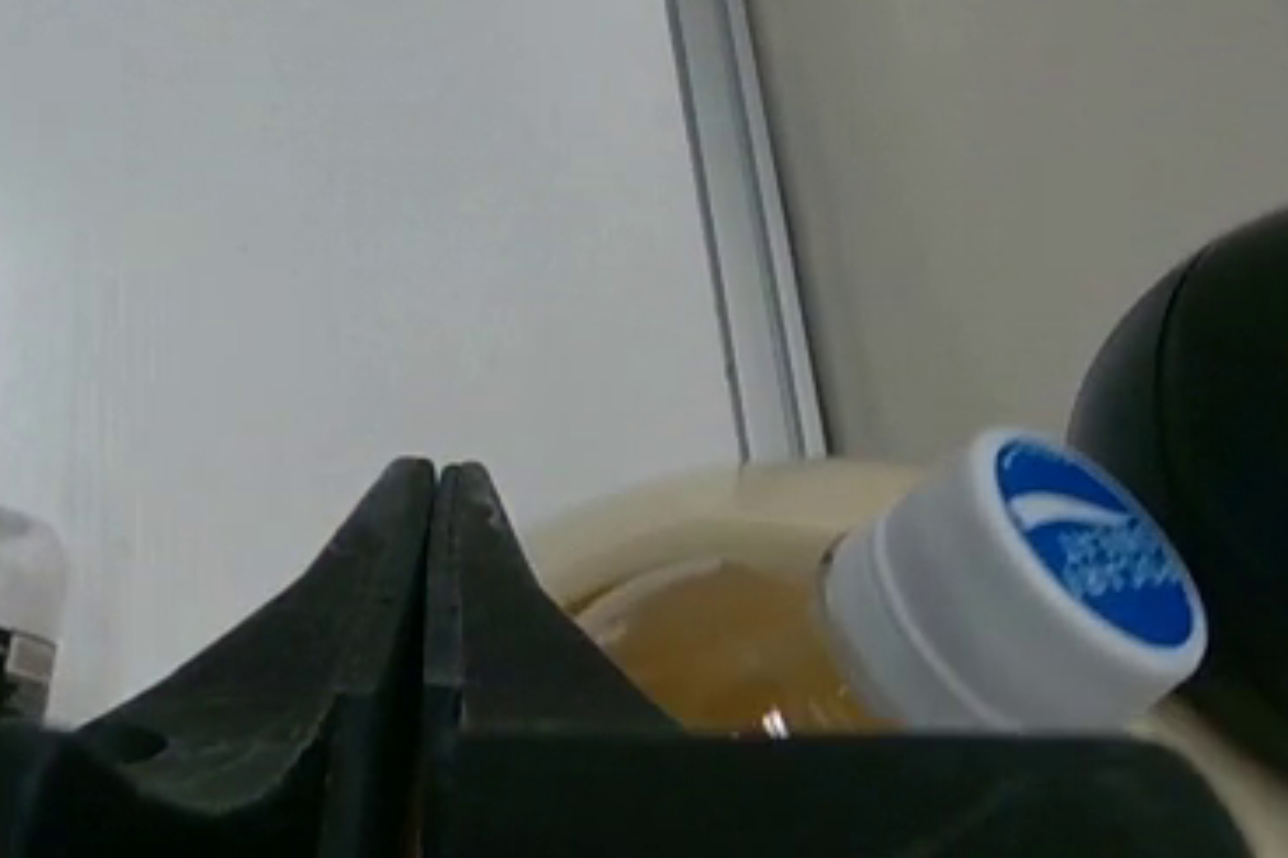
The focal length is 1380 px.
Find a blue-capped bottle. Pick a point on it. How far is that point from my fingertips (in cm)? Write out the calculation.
Where the fingertips would meet: at (435, 492), depth: about 14.9 cm
Blue-capped bottle: at (1013, 597), depth: about 12.5 cm
Forward = object depth - fingertip depth = 12.5 - 14.9 = -2.4 cm
Right of the fingertips: about 5.4 cm
Down from the fingertips: about 0.7 cm
Distance = sqrt(forward^2 + right^2 + down^2) = sqrt((-2.4)^2 + 5.4^2 + 0.7^2) = 6.0 cm
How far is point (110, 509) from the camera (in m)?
0.452
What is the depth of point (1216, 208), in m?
0.420
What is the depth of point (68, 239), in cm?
48.4
